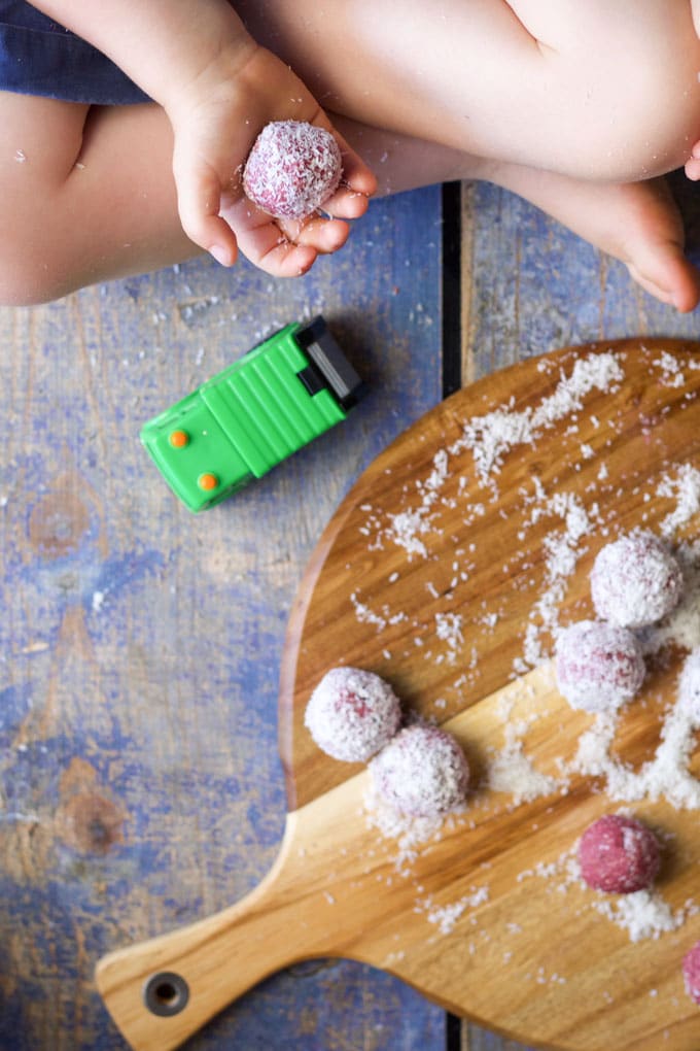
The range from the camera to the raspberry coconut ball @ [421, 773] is 514 mm.
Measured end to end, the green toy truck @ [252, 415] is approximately 73 mm.
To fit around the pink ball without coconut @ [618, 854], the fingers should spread 27 mm.
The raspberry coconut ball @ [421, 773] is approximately 32 mm in width.
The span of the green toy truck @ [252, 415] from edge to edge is 36 mm.
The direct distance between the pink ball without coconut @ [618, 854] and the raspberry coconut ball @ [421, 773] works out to 68 mm.
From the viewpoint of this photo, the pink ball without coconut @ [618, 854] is 513 mm away.
